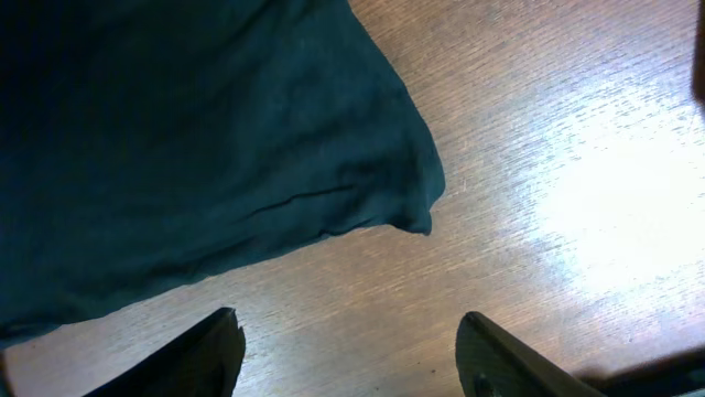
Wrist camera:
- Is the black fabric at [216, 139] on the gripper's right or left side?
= left
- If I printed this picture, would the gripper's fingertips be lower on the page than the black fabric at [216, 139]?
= yes
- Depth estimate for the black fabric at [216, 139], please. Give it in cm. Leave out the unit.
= 20.0
